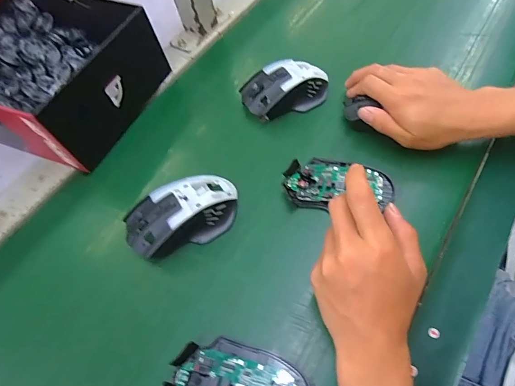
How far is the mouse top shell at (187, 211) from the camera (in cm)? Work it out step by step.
Endpoints: (126, 233), (238, 196)
Real size ≈ 12.0 cm
Size in the image = sqrt((238 - 126)^2 + (233 - 196)^2) = 118 px
Focal length ≈ 340 px
Distance = focal length * real size / size in the image = 340 * 12.0 / 118 = 34.6 cm
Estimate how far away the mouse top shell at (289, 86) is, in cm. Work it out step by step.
Endpoints: (241, 98), (328, 77)
Real size ≈ 11.3 cm
Size in the image = sqrt((328 - 241)^2 + (98 - 77)^2) = 89 px
Distance = focal length * real size / size in the image = 340 * 11.3 / 89 = 43.2 cm
